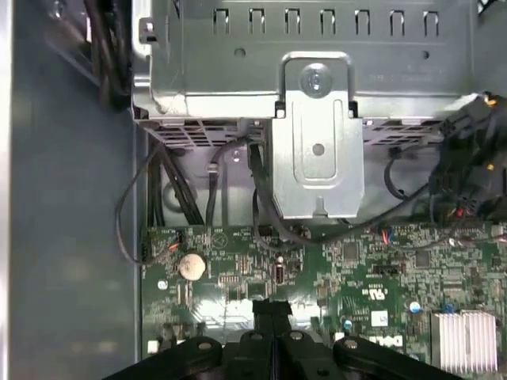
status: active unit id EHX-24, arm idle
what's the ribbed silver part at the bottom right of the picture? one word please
heatsink
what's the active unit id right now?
the active unit id is EHX-24.
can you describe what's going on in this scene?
the camera is looking down into the inside of some electronic equipment, with a metal housing at the top and a green circuit board below it. dark cables run between them, and a metal bracket hangs down in the middle. a black gripper pokes in from the bottom edge.
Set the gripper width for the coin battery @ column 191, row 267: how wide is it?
about 0.8 in
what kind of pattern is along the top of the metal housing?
a row of small slots
